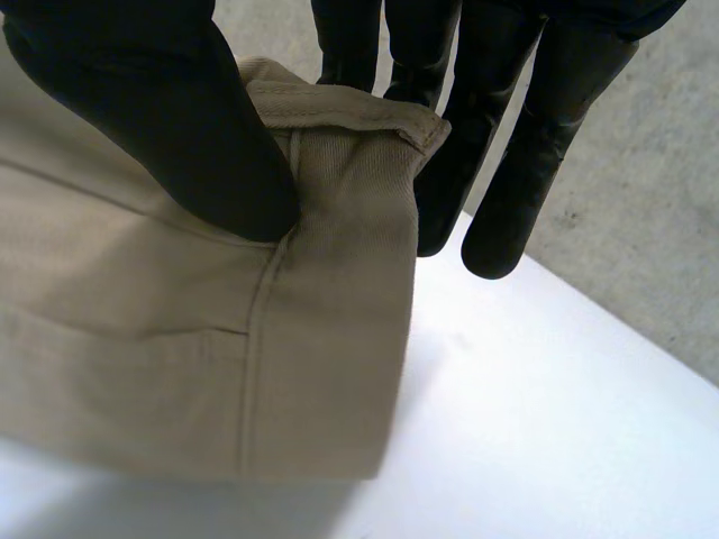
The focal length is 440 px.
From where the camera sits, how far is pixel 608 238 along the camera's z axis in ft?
1.849

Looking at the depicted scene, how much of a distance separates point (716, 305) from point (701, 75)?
0.266 metres

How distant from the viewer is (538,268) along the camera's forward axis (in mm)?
572

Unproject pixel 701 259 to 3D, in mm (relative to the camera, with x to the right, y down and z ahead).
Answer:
(412, -7, 522)

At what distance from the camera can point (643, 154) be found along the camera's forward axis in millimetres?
527

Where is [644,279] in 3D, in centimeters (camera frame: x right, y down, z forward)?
(36.4, 1.7, 55.4)

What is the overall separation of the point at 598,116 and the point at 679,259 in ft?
0.659

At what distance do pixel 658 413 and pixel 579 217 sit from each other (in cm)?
25.1

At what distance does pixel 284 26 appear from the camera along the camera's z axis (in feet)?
2.371

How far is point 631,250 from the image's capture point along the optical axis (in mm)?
554

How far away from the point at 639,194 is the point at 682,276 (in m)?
0.112

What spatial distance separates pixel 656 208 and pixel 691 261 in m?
0.075

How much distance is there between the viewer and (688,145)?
1.656ft

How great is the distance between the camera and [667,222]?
0.530 m

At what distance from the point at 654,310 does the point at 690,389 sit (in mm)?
99

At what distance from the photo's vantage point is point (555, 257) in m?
0.598

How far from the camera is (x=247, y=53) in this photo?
0.768m

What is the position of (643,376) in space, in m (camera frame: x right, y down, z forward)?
(0.316, 0.122, 0.483)
